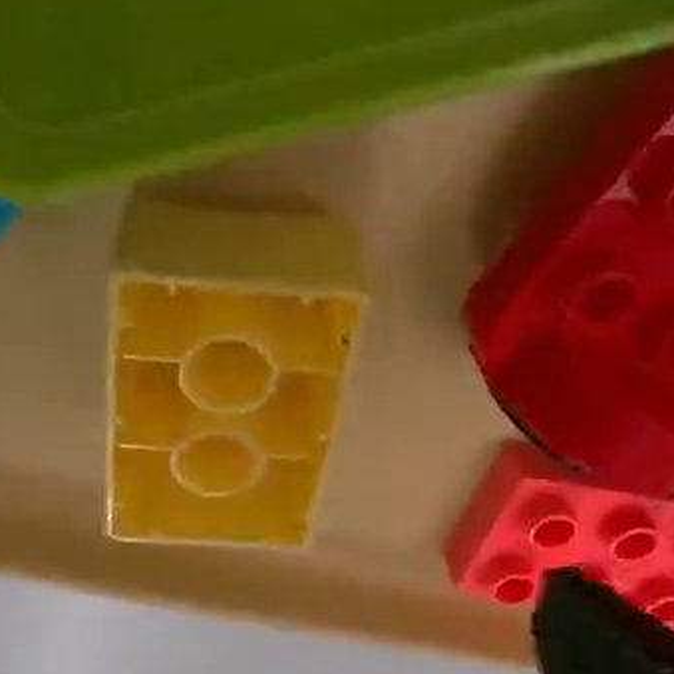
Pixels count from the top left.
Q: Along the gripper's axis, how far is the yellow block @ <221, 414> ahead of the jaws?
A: approximately 2.2 cm
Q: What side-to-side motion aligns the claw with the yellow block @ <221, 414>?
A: left by 0.4 cm
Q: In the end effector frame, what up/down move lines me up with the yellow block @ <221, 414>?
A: up by 1.5 cm
